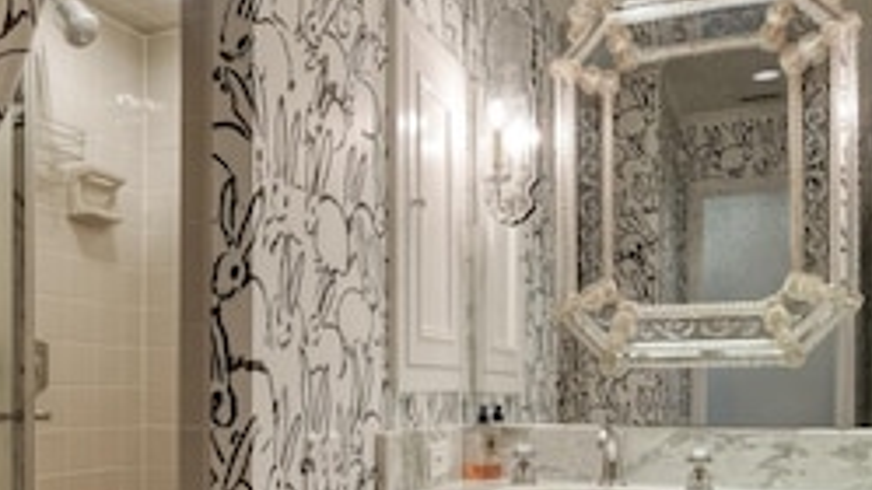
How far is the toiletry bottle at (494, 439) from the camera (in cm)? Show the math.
Opposite edges: (495, 402), (494, 476)
Actual size: about 17.7 cm
Apparent size = sqrt((495 - 494)^2 + (476 - 402)^2) = 74 px
Focal length: about 940 px
Distance = focal length * actual size / apparent size = 940 * 17.7 / 74 = 224.8 cm
